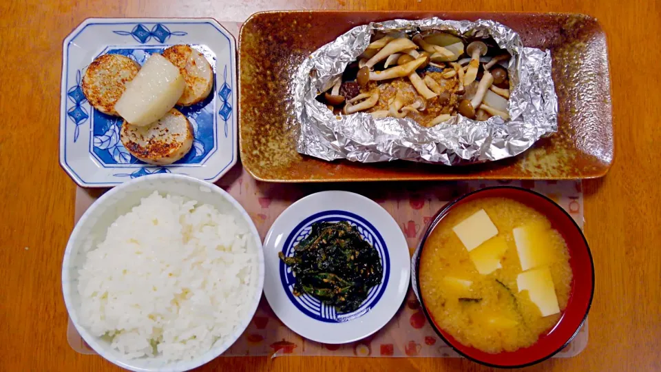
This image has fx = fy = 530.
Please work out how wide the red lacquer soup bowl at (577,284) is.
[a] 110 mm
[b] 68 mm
[a] 110 mm
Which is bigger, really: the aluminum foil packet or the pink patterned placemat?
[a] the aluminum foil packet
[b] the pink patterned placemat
[b] the pink patterned placemat
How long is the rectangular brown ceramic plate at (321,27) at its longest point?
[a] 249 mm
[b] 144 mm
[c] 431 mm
[a] 249 mm
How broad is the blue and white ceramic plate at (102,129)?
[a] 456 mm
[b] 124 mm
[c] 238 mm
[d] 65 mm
[b] 124 mm
